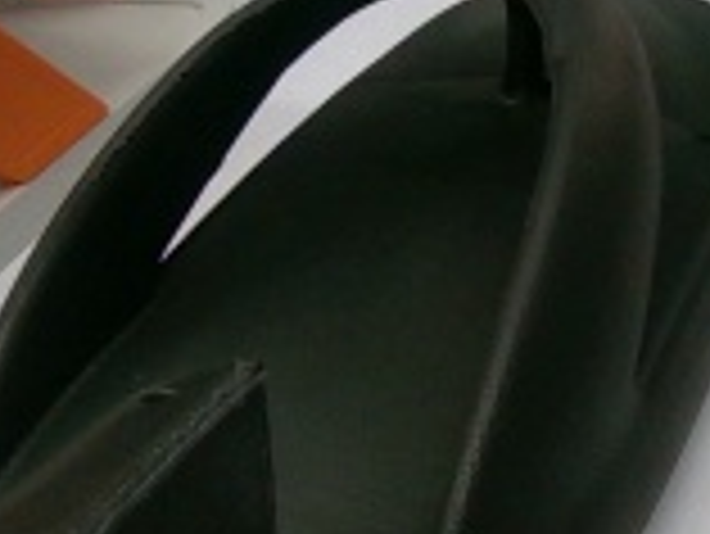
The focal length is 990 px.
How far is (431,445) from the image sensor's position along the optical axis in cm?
16.2

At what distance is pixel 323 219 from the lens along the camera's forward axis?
0.215m

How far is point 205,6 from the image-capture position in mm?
347

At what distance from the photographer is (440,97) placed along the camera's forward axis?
24.9 cm

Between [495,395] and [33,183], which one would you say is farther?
[33,183]

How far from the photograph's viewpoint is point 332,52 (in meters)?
0.328

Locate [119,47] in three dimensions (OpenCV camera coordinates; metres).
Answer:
(-0.069, -0.066, 0.332)

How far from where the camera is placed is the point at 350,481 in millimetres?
159

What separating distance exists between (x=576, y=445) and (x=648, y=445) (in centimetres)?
1.7

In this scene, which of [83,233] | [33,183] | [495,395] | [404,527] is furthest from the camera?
[33,183]

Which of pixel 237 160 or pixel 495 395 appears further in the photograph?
pixel 237 160

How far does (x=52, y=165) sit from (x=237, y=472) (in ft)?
0.645

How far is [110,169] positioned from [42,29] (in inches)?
7.40

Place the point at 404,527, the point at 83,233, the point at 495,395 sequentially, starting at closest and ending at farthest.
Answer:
the point at 495,395, the point at 404,527, the point at 83,233

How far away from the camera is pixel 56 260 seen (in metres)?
0.180

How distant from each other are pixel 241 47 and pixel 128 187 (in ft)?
0.106

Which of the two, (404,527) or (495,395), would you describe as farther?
(404,527)

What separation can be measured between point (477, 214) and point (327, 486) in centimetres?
7.3

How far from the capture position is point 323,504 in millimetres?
157

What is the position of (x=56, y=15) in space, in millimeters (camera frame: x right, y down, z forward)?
(-94, -81, 361)

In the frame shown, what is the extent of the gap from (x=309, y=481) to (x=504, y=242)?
67 mm

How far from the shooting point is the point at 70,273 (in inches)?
7.17

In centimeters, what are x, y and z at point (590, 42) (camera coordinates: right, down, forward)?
(4.1, -3.9, 17.1)
